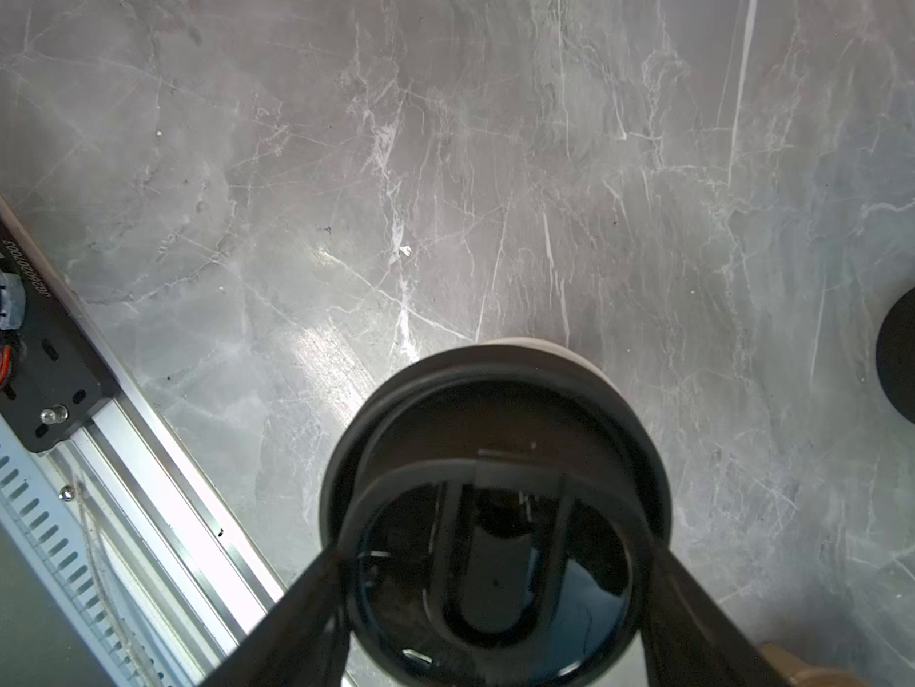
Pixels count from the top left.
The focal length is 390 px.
Question: How much should the hand move up or down, in its own frame, to line up with the black sip lid seen at (494,428)?
A. down: 35 mm
B. up: 35 mm
Answer: B. up: 35 mm

Question: Tell me the sideways distance I'd have to cover to line up with the black sip lid seen at (494,428). Answer in mm.
Answer: Right: 1 mm

